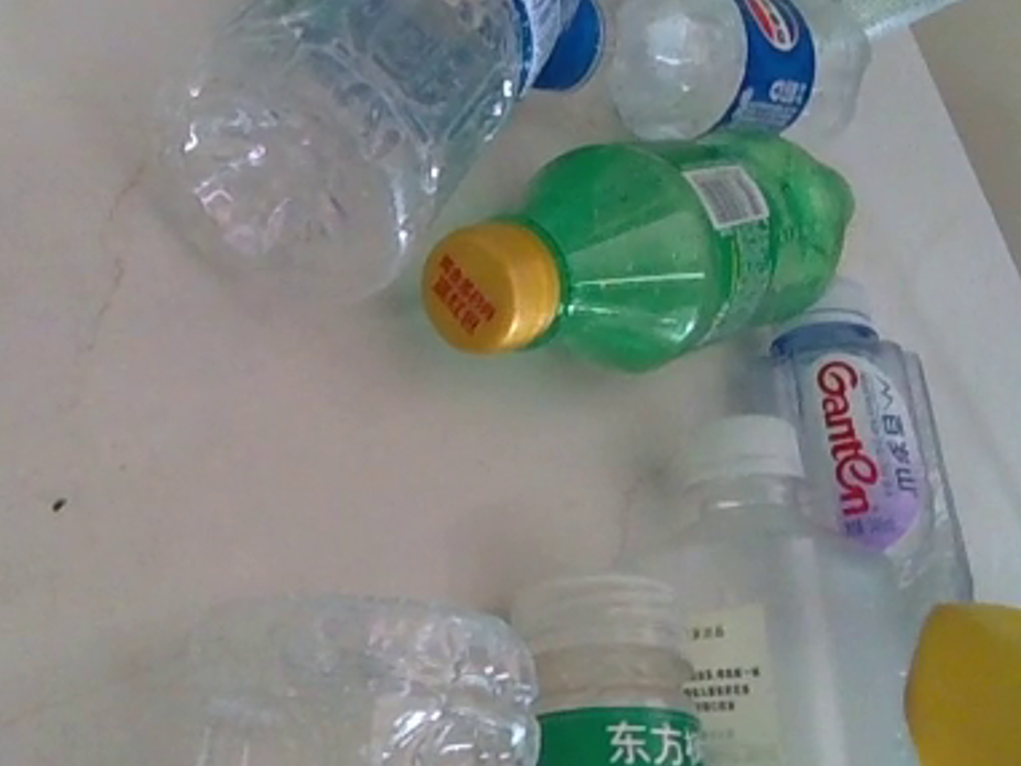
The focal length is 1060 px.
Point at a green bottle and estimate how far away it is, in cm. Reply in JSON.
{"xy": [644, 253], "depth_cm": 25.4}
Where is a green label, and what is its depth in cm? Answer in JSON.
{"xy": [609, 753], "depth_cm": 20.4}
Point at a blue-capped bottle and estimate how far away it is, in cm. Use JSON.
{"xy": [341, 105], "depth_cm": 19.7}
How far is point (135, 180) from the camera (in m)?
0.232
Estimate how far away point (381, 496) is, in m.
0.244
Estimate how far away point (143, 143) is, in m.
0.237
